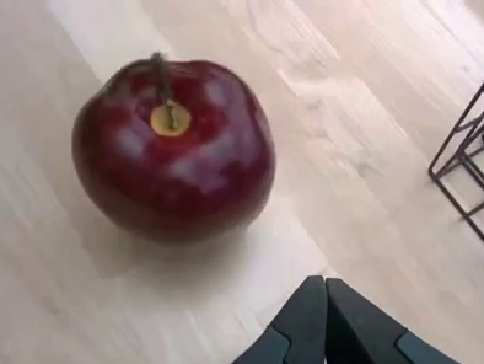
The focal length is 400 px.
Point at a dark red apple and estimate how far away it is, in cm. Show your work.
Location: (173, 145)
Edge pixels: (80, 179), (266, 118)
Size in the image = √((266 - 80)² + (179 - 118)²) = 196 px
Actual size ≈ 7.0 cm
Depth = focal length × actual size / size in the image = 400 × 7.0 / 196 = 14.3 cm
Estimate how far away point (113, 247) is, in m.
0.183
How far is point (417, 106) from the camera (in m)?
0.257
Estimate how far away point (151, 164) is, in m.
0.130
